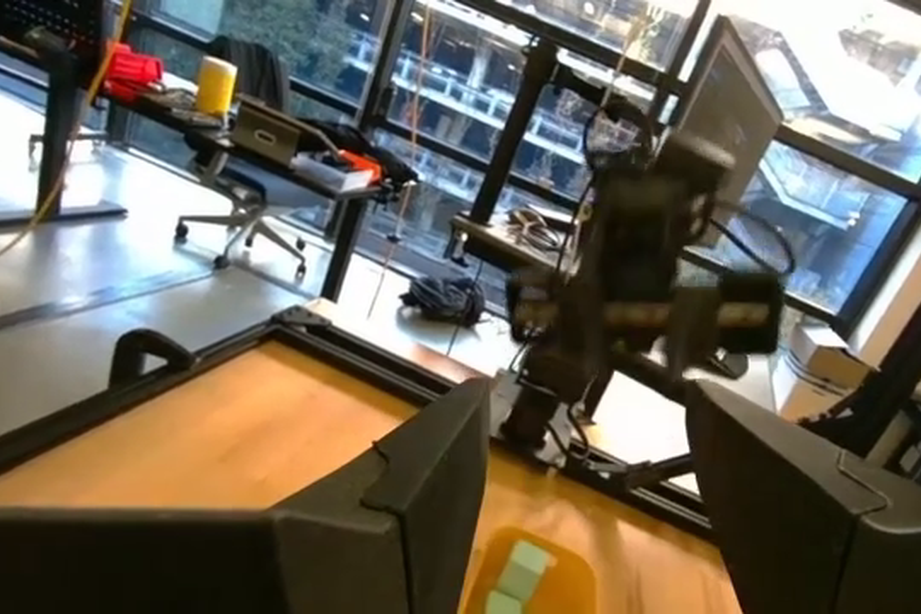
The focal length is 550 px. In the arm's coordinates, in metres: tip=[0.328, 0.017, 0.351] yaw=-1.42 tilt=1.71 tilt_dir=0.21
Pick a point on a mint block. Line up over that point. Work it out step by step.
Mint block: at (519, 572)
Spot straight below the gripper: below the picture
Offset right in the picture ≈ 0.084 m
Offset up in the picture ≈ 0.309 m
Picture right, in the arm's axes = (cos(yaw), sin(yaw)) = (cos(-1.42), sin(-1.42)) = (0.150, -0.989)
Picture up, in the arm's axes = (-sin(yaw), cos(yaw)) = (0.989, 0.150)
Move = offset right * picture right + offset up * picture up = 0.084 * (0.150, -0.989) + 0.309 * (0.989, 0.150) = (0.318, -0.037) m
Goal = tip + move = (0.328, 0.017) + (0.318, -0.037) = (0.646, -0.020) m
Distance to move = sqrt(0.318^2 + (-0.037)^2) = 0.320 m
Lined up before the move (within 0.02 m)? 0.320 >= 0.02, so no
